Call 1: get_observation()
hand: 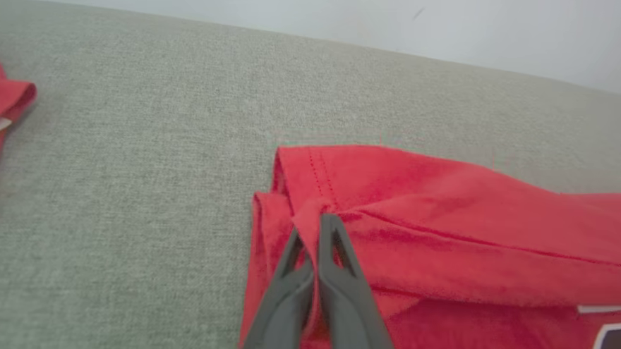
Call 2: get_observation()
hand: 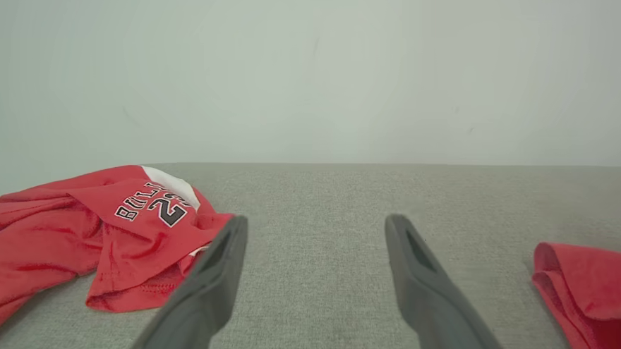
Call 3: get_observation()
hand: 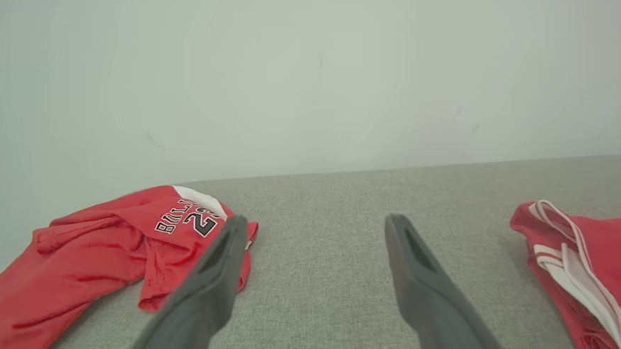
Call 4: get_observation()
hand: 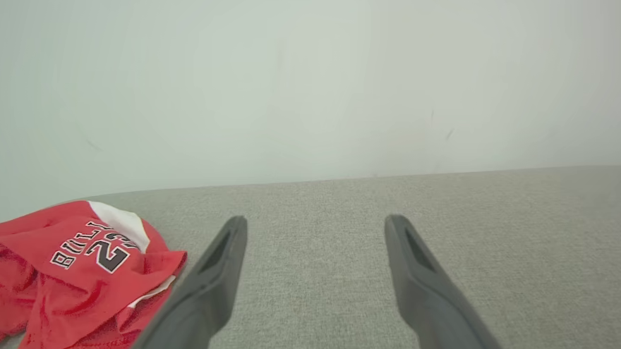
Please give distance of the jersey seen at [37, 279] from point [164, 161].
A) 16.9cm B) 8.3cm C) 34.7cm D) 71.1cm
C)
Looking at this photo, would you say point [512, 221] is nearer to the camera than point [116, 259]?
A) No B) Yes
A)
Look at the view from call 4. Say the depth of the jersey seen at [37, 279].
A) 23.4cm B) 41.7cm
A)
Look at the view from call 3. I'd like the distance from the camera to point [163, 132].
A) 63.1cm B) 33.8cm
A)
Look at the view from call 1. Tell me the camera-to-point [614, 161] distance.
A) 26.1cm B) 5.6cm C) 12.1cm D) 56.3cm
A)
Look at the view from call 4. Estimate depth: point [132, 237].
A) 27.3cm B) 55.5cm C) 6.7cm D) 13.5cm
A)
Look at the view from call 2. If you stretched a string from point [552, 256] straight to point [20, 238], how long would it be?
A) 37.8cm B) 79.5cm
A)
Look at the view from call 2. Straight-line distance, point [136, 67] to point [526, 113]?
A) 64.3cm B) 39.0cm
A)
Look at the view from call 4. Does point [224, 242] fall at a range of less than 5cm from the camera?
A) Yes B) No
B)
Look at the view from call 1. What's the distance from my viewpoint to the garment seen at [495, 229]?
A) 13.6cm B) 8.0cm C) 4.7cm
A)
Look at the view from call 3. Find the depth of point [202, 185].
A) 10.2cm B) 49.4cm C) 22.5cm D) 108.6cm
B)
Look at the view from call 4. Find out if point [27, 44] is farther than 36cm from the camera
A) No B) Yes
B)
